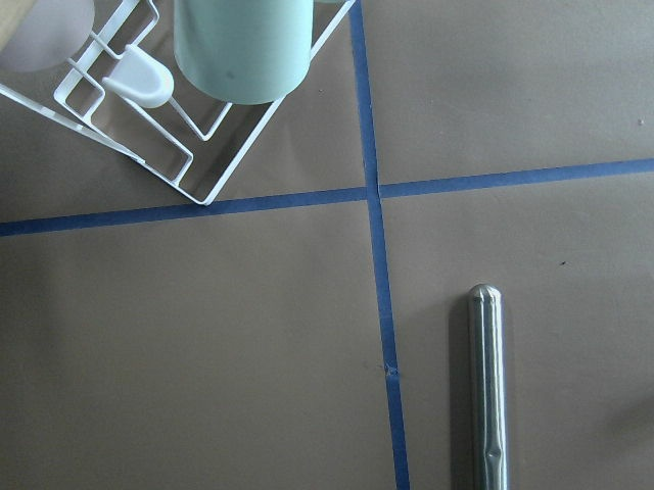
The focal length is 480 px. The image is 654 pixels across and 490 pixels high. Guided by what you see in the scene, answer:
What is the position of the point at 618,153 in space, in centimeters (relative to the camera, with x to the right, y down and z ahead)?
(21.6, -7.0, 35.2)

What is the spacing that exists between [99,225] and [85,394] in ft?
0.403

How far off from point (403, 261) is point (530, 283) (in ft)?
0.315

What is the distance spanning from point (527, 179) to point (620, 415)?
191 mm

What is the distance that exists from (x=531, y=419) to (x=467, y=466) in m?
0.059

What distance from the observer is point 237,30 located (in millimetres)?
216

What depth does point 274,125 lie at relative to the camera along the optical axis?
1.130ft

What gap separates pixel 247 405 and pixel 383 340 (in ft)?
0.360

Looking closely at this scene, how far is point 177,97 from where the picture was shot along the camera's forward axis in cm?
34.0

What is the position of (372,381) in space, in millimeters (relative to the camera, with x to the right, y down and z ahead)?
(33, 98, 348)

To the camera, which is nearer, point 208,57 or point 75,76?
point 208,57

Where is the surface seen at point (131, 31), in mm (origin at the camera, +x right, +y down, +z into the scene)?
(-139, -154, 337)

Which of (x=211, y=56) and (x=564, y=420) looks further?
(x=564, y=420)

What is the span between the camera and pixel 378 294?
1.141 ft

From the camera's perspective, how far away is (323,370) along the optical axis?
1.139 feet

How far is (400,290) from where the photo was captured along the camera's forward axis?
34.8 cm

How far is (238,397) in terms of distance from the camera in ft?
1.133

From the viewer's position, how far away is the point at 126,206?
1.121ft

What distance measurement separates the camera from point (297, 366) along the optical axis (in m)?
0.347

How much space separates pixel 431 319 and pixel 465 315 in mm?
25
